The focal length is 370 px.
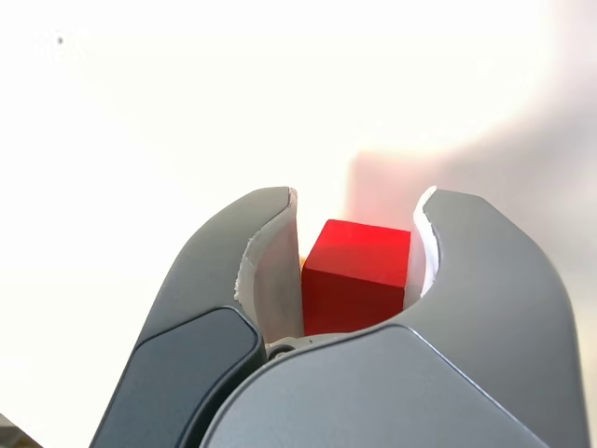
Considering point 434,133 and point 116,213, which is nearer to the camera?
point 434,133

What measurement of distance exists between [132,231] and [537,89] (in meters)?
0.253

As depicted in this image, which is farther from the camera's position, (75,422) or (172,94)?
(75,422)

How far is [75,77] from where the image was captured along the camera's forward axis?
0.723 feet

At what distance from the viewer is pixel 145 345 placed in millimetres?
68

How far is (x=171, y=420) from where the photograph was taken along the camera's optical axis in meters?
0.057

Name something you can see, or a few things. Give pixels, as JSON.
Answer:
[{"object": "red cube", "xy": [355, 275]}]

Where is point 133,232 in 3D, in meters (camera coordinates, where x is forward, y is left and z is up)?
(0.263, 0.117, -0.006)

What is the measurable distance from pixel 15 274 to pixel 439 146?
378mm

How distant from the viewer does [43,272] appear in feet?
1.054

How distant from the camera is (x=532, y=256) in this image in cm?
7.4

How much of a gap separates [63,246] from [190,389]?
0.958 feet

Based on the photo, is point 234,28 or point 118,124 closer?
point 234,28

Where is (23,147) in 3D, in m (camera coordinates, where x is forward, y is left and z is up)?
(0.260, 0.196, 0.056)

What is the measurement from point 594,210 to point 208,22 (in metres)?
0.200

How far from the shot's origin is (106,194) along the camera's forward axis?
25.4 centimetres

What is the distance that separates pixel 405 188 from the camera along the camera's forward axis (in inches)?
7.22

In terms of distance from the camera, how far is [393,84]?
0.165 meters
